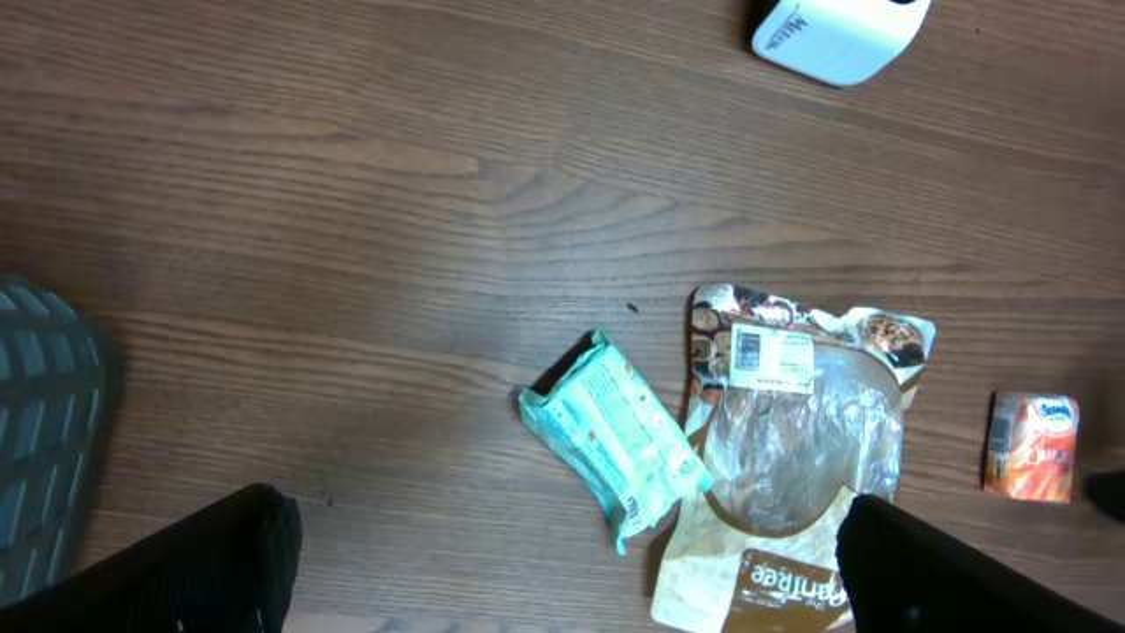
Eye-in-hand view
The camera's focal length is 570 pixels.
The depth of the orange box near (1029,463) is 40cm.
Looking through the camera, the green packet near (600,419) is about 34cm away.
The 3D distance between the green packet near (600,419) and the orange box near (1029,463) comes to 32cm.
